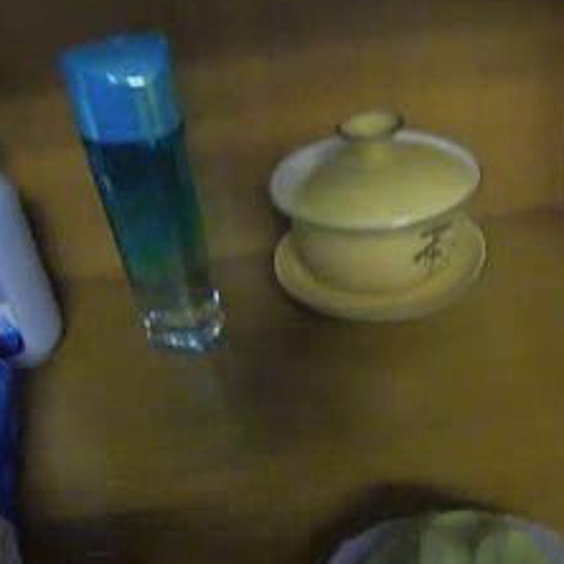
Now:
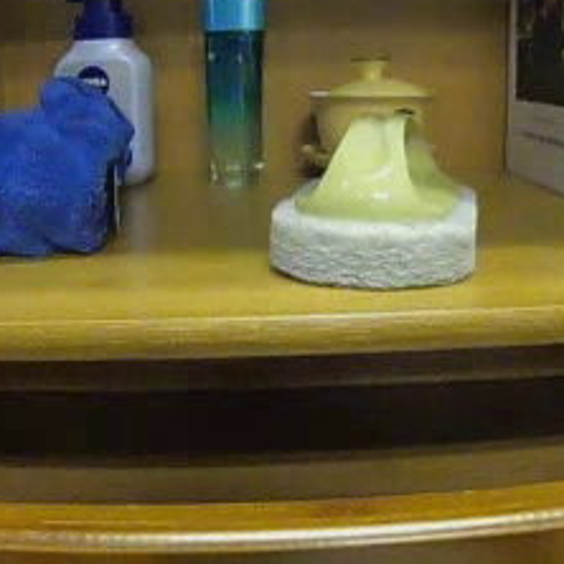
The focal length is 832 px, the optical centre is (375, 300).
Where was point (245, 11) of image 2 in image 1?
[144, 106]
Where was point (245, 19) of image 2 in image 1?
[146, 119]
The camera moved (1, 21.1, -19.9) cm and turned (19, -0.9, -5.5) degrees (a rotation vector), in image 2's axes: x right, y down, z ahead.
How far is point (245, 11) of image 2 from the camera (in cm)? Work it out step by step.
Match in image 1: (144, 106)
Lens distortion: too large to triangulate
Estimated depth: about 47.6 cm
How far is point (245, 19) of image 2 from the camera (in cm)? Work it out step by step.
Match in image 1: (146, 119)
Lens distortion: too large to triangulate
Estimated depth: about 47.7 cm
